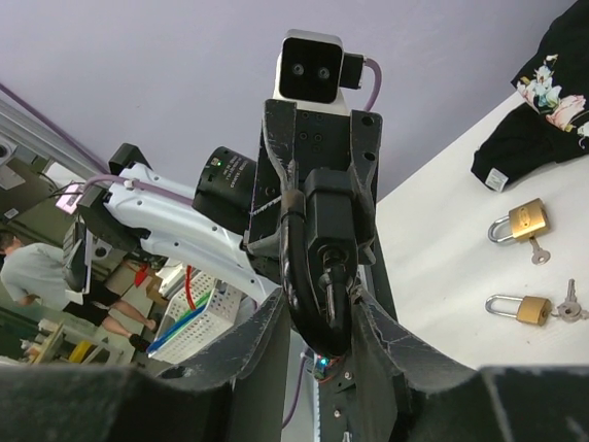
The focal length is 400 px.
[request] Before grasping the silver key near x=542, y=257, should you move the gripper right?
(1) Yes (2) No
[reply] (1)
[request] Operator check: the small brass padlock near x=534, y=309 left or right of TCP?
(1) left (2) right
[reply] (2)
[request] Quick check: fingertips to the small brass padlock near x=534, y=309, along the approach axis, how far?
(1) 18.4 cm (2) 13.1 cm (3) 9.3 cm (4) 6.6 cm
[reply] (2)
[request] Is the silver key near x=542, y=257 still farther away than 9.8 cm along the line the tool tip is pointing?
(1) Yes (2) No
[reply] (1)
